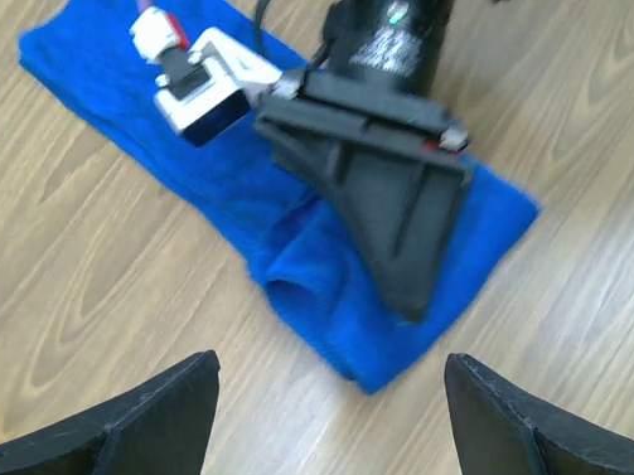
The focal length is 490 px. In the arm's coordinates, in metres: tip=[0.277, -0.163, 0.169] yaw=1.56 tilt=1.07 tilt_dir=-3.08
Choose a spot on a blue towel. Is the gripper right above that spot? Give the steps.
Blue towel: at (286, 231)
Where the gripper would land: (375, 378)
Offset right in the picture ~ -0.057 m
Offset up in the picture ~ 0.096 m
Picture right, in the arm's axes = (cos(yaw), sin(yaw)) = (cos(1.56), sin(1.56)) = (0.011, 1.000)
Picture up, in the arm's axes = (-sin(yaw), cos(yaw)) = (-1.000, 0.011)
Move = offset right * picture right + offset up * picture up = -0.057 * (0.011, 1.000) + 0.096 * (-1.000, 0.011) = (-0.097, -0.056) m
New position = tip + move = (0.277, -0.163) + (-0.097, -0.056) = (0.180, -0.219) m
Length of the move = sqrt((-0.097)**2 + (-0.056)**2) = 0.112 m
Lined up (within 0.02 m)? 0.112 >= 0.02, so no
